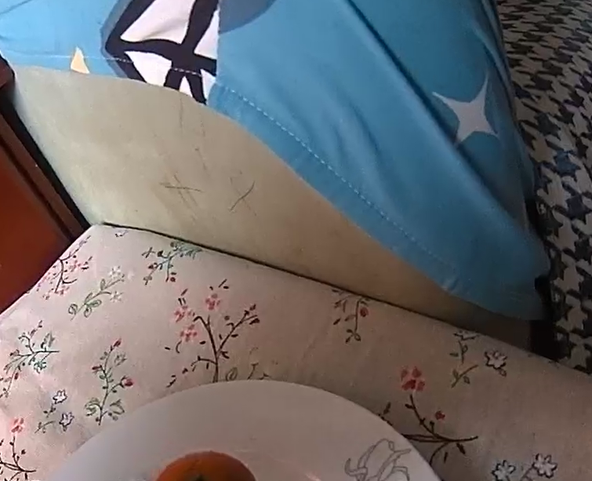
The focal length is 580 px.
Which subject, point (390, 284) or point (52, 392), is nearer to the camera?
point (390, 284)

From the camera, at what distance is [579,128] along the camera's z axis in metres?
0.308

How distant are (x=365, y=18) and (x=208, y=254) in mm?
187

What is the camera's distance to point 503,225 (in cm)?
21.0

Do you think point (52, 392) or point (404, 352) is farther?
point (52, 392)

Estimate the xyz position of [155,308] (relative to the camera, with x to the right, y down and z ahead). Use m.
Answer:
(-0.077, 0.037, 0.315)

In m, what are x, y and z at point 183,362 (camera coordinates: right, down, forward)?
(-0.055, 0.059, 0.279)

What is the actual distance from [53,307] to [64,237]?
3.09 inches

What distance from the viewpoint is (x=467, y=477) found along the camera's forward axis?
0.188 meters

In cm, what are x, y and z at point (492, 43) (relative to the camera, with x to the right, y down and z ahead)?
(6.8, -6.9, 18.5)

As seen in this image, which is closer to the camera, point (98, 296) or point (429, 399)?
point (429, 399)

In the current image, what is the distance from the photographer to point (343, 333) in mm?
250

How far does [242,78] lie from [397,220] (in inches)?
3.02

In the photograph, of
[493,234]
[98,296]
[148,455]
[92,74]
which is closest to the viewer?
[493,234]

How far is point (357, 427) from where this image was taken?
20.5cm

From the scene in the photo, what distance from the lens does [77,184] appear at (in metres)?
0.402

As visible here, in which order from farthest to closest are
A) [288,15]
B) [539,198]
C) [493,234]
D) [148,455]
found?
[539,198], [148,455], [493,234], [288,15]

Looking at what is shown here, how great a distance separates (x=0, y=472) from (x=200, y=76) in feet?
0.753

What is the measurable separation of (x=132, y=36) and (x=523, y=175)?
0.554 feet

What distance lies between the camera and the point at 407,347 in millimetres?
233

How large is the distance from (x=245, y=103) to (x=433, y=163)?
0.073 m

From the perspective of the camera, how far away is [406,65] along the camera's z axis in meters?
0.178

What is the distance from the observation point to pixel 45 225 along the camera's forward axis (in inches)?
15.92
